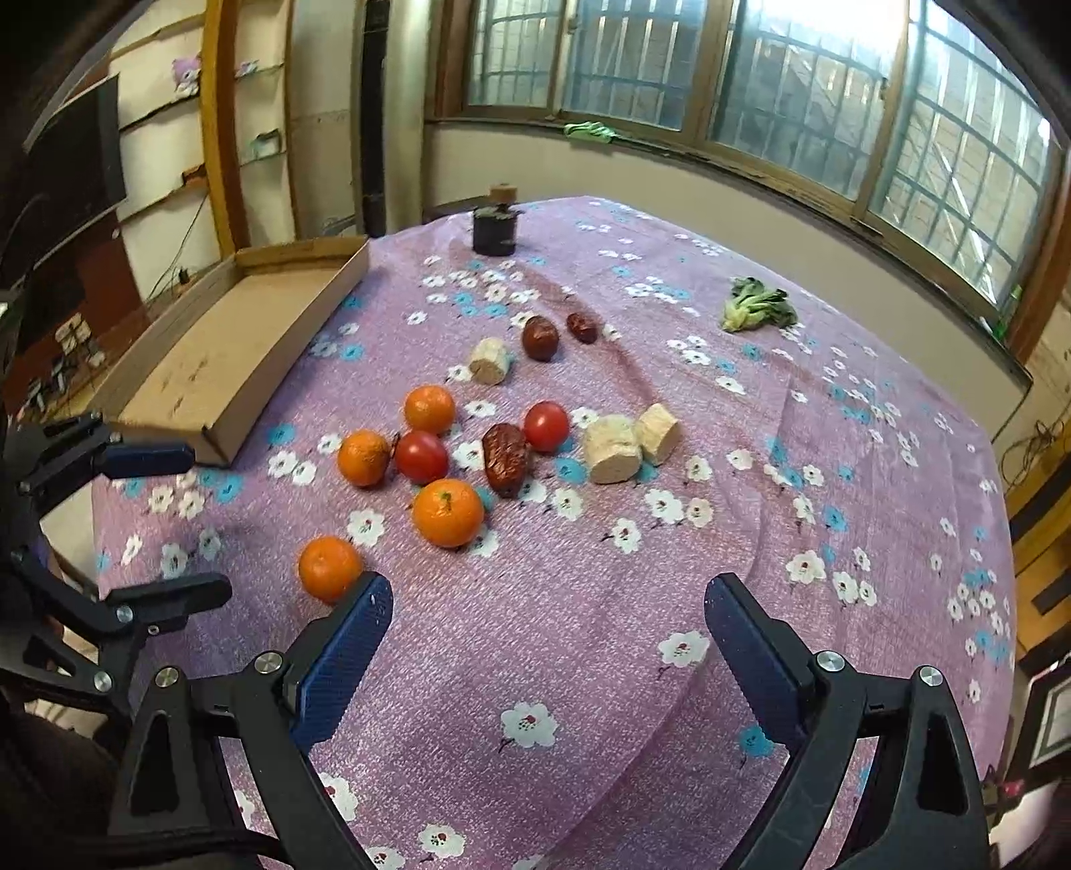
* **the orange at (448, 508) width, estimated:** 0.036m
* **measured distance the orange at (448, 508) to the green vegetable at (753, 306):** 0.413m
